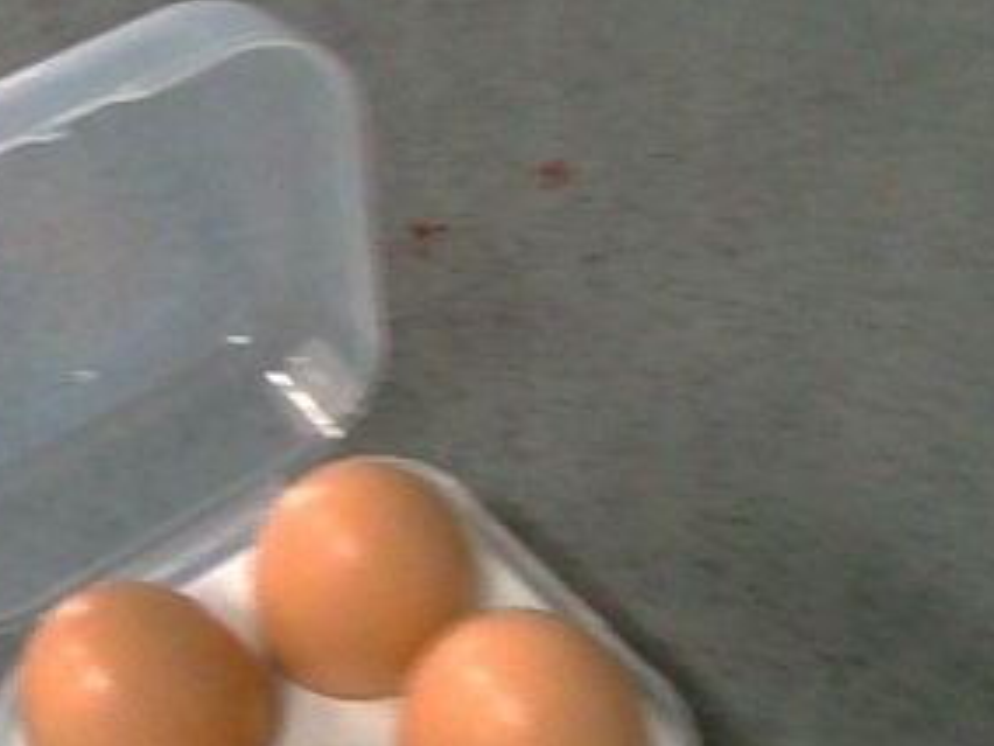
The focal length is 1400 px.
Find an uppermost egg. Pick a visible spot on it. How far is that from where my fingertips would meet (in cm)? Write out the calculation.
Where the fingertips would meet: at (453, 715), depth ≈ 10.0 cm
Uppermost egg: at (365, 569), depth ≈ 24.4 cm
Ahead = object depth - fingertip depth = 24.4 - 10.0 = 14.4 cm
Right of the fingertips ≈ -0.4 cm
Down from the fingertips ≈ 0.7 cm
Distance = sqrt(ahead^2 + right^2 + down^2) = sqrt(14.4^2 + (-0.4)^2 + 0.7^2) = 14.4 cm
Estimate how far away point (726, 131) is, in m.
0.42
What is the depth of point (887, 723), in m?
0.27
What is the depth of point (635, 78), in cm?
44.9
